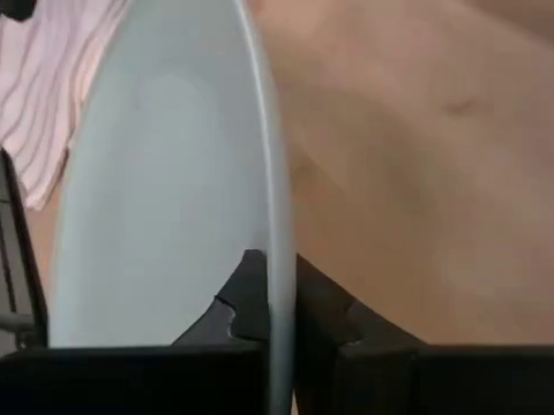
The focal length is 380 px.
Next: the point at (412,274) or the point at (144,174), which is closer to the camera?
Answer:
the point at (412,274)
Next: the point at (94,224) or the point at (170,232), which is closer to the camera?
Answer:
the point at (170,232)
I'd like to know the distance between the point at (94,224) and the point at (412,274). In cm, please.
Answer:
18.5 centimeters
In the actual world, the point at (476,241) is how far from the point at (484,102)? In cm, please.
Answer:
5.2 centimeters
